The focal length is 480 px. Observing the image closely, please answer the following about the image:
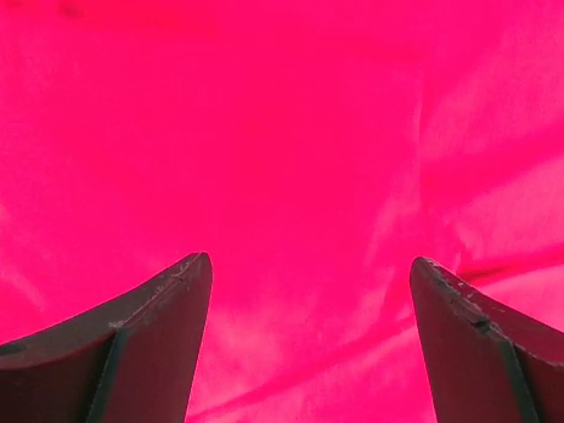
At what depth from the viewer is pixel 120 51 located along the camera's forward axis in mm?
198

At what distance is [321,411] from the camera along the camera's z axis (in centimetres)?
22.6

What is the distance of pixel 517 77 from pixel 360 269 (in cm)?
11.5

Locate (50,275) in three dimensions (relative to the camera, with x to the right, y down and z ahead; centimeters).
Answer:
(-9.9, 2.7, 20.9)

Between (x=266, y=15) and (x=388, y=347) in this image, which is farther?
(x=388, y=347)

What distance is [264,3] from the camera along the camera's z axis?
0.661 ft

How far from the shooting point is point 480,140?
0.703 ft

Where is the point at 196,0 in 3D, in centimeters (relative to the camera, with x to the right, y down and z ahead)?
(-3.5, -8.8, 19.9)

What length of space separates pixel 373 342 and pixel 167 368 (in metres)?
0.134

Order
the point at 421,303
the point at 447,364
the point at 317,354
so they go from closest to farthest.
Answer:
the point at 447,364, the point at 421,303, the point at 317,354

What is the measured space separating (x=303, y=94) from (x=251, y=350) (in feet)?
0.383

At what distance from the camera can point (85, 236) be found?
0.209 m

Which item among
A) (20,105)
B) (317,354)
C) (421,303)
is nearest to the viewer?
(421,303)

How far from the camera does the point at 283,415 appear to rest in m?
0.223

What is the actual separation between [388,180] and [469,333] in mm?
126

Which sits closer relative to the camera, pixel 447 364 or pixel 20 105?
pixel 447 364

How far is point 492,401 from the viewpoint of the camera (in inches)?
3.24

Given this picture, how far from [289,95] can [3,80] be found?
11.5 centimetres

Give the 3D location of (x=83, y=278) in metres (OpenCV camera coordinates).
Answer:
(-0.085, 0.029, 0.211)

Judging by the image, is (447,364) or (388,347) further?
(388,347)

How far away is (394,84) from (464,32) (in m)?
0.041

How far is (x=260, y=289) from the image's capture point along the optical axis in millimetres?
215

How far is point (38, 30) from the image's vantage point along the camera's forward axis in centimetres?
19.4
